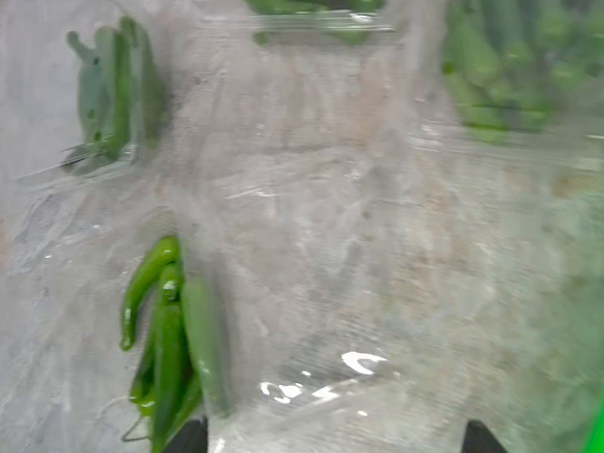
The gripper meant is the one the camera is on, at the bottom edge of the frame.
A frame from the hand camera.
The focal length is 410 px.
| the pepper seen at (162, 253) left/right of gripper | left |
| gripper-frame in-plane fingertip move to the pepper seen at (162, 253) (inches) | 6.0 left / 3.6 down |
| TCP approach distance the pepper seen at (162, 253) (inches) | 8.6 |
